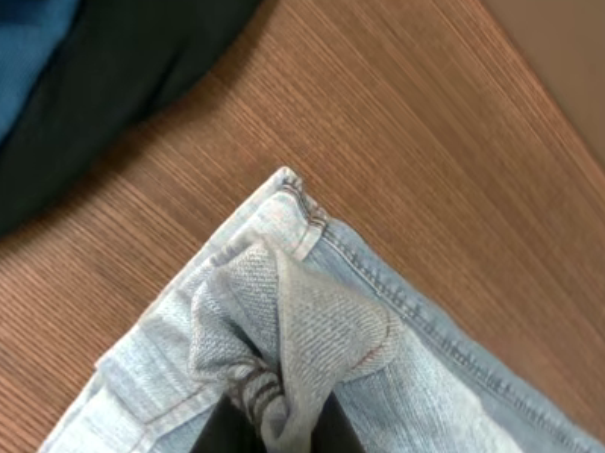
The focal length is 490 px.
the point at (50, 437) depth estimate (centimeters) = 19.3
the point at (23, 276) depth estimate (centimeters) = 19.5
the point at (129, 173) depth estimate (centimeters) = 21.7
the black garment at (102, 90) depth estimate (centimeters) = 18.6
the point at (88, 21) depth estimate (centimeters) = 19.7
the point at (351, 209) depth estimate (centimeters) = 26.5
